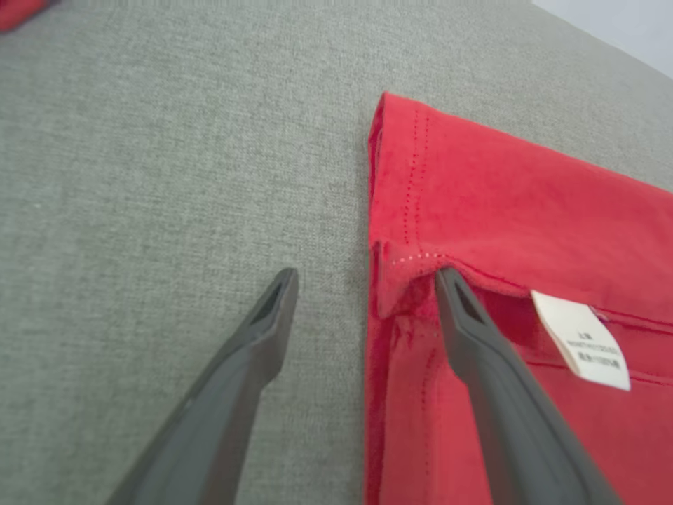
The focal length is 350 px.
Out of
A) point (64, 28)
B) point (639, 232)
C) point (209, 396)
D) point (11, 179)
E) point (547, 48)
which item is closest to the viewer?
point (209, 396)

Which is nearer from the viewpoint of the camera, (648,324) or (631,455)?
(631,455)

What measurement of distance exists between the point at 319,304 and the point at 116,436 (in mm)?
61

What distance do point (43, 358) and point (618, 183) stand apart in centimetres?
22.4

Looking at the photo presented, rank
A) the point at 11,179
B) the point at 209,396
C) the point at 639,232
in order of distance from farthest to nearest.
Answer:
the point at 639,232
the point at 11,179
the point at 209,396

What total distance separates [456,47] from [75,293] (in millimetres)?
206

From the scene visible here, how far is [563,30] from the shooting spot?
0.25 m

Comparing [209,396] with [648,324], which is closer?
[209,396]

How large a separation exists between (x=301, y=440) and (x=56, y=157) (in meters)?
0.11

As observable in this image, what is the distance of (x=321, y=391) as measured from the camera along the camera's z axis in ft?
0.34

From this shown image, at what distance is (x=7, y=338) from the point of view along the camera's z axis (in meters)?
0.09

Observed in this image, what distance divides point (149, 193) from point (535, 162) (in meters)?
0.14

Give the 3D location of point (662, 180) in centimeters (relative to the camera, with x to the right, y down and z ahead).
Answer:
(20.7, -4.5, 19.3)

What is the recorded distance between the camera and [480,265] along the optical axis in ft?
0.36

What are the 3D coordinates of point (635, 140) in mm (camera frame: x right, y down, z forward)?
(197, -74, 202)

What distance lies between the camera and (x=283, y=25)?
0.492ft

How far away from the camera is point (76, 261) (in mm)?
96

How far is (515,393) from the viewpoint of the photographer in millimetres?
63

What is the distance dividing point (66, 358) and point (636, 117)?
1.104 feet

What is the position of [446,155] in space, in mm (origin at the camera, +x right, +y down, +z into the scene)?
(42, -37, 125)

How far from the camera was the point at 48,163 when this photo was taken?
0.10 meters

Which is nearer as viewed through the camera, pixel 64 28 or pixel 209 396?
pixel 209 396

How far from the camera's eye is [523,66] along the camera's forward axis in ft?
0.64
